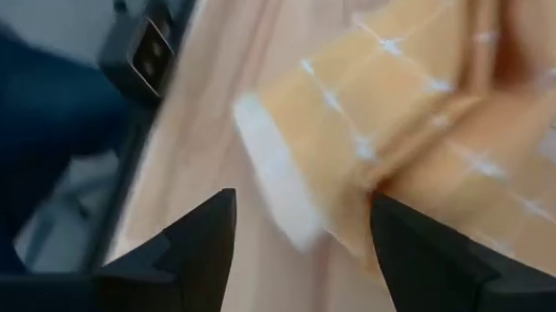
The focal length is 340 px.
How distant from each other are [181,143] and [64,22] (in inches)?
71.86

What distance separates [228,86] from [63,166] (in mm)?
582

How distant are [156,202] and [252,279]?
86 millimetres

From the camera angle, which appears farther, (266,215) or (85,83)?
(85,83)

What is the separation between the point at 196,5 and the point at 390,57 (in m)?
0.240

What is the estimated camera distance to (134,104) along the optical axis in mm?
260

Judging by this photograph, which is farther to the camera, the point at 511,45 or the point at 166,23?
the point at 166,23

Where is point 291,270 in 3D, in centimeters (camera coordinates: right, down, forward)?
(0.8, 6.7, 20.1)

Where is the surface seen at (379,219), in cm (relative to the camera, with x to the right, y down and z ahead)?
(2.9, 1.8, 9.8)

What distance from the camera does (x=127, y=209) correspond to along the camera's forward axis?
0.234 m

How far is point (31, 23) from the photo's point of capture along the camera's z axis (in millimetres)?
1672

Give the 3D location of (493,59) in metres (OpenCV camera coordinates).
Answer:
(0.078, -0.035, 0.122)

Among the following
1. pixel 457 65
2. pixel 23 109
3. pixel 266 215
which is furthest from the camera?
pixel 23 109

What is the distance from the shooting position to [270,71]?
0.264m

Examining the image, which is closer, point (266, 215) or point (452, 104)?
point (452, 104)

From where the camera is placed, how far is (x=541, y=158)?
0.202 metres

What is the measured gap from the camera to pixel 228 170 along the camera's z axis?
23.4 cm

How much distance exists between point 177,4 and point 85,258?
23.3 centimetres

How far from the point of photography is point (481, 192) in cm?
12.2

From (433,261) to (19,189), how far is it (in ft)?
2.663

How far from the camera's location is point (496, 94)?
12.3 cm

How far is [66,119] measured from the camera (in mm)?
606

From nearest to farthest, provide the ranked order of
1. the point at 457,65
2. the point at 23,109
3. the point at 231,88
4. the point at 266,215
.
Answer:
the point at 457,65 < the point at 266,215 < the point at 231,88 < the point at 23,109
